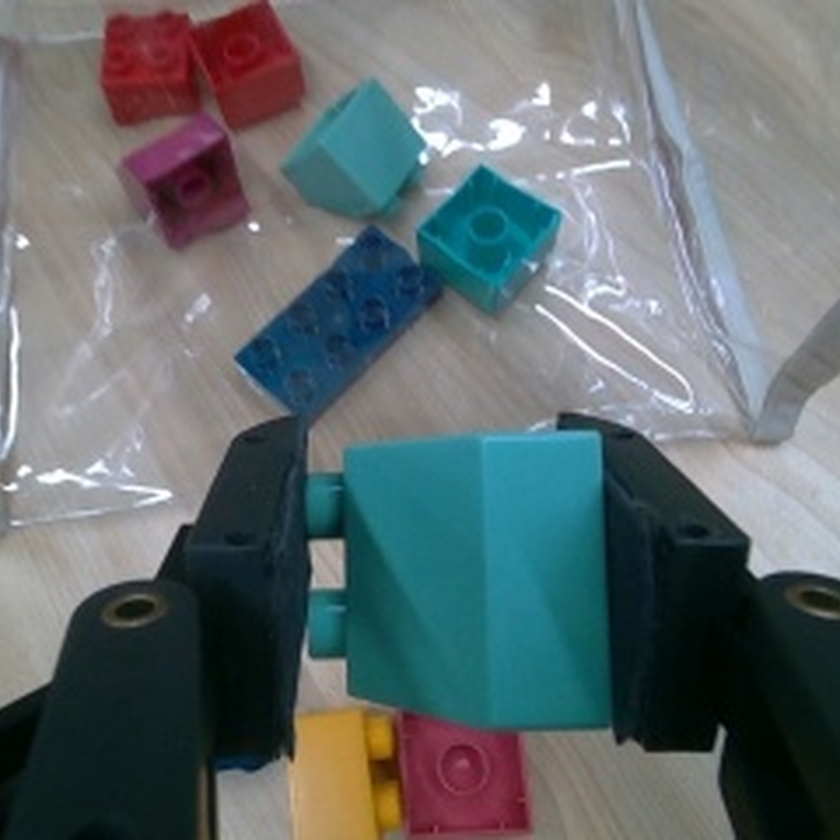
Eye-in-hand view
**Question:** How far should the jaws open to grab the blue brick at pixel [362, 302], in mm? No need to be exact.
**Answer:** ~31 mm.

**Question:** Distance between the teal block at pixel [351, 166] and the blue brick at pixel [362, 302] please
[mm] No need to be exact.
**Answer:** ~43 mm.

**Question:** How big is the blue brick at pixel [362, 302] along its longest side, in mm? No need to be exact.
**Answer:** ~62 mm.

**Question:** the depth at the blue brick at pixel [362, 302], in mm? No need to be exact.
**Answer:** ~237 mm.

